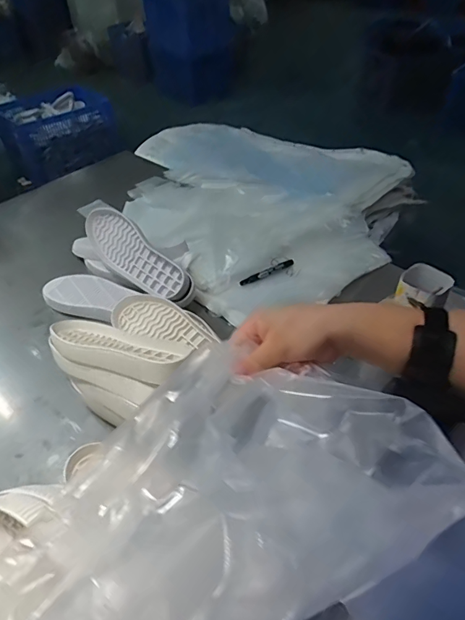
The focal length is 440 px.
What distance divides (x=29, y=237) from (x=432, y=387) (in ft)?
2.931

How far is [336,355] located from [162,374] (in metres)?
0.231

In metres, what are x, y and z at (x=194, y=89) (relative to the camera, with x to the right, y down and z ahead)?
(-0.158, -0.916, 1.835)

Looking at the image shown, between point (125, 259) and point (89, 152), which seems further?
point (89, 152)

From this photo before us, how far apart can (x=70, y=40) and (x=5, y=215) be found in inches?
66.51

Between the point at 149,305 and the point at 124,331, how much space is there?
0.063m

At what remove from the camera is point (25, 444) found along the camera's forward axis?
0.661 metres

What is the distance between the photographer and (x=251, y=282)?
81.8cm

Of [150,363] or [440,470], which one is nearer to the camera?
[440,470]

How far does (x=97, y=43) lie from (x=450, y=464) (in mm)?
2472

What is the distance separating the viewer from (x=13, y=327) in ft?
2.757

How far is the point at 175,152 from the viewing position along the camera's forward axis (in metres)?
1.091

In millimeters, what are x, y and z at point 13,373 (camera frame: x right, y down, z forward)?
(-379, 110, 763)

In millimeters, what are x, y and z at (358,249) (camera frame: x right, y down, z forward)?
(238, -114, 833)

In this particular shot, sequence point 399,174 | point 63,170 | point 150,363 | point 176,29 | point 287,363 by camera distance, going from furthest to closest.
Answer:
point 63,170 → point 176,29 → point 399,174 → point 150,363 → point 287,363

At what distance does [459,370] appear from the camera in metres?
0.380

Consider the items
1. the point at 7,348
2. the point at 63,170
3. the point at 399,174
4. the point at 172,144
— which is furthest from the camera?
the point at 63,170

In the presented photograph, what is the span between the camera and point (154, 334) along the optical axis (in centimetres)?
70.9

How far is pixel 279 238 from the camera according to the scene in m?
0.843

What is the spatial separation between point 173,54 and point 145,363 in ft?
5.635

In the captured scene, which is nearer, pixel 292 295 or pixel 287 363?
pixel 287 363

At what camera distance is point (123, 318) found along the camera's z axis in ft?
2.435

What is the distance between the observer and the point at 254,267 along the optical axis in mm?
819
